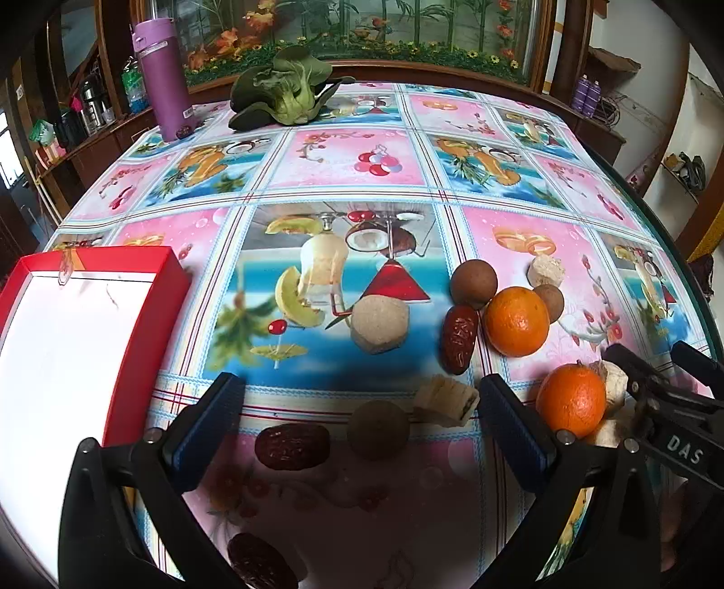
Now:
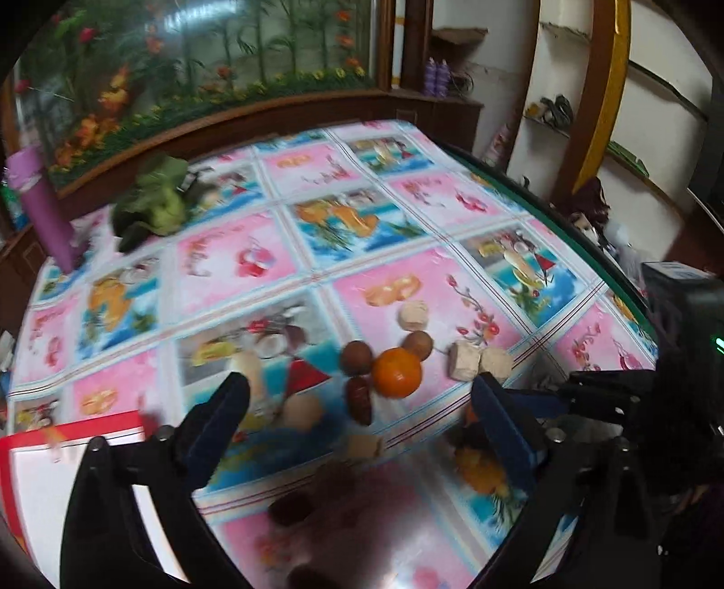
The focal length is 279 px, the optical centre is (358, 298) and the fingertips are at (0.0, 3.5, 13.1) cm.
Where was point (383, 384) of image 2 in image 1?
[499, 324]
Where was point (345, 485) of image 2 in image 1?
[386, 447]
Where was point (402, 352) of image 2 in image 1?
[533, 295]
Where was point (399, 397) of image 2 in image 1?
[508, 355]
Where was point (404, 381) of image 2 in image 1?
[526, 333]
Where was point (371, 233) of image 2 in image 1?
[511, 184]
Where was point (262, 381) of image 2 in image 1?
[340, 271]
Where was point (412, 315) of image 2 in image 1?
[546, 267]
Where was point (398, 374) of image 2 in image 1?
[523, 319]
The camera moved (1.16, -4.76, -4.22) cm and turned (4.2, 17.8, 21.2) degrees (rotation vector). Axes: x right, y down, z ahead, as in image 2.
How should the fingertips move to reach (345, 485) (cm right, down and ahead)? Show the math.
Match in image 1: (386, 447)
Lens distortion: too large to triangulate
Depth ≈ 12.4 cm
Right of the camera ≈ -0.7 cm
Down from the camera ≈ 10.0 cm
From the fingertips = (right, down, depth) − fingertips = (-0.7, 10.0, 12.4) − (0.0, 3.5, 13.1) = (-0.7, 6.5, -0.7) cm
Would the fingertips close on that exact spot? no
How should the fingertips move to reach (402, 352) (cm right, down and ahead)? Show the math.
Match in image 1: (533, 295)
Lens distortion: too large to triangulate
Depth ≈ 16.5 cm
Right of the camera = (x − centre x) × depth ÷ focal length = (402 − 358) × 16.5 ÷ 279 = 2.6 cm
Down from the camera = (y − centre y) × depth ÷ focal length = (352 − 298) × 16.5 ÷ 279 = 3.2 cm
From the fingertips = (right, down, depth) − fingertips = (2.6, 3.2, 16.5) − (0.0, 3.5, 13.1) = (2.6, -0.3, 3.4) cm
Would the fingertips close on that exact spot? no
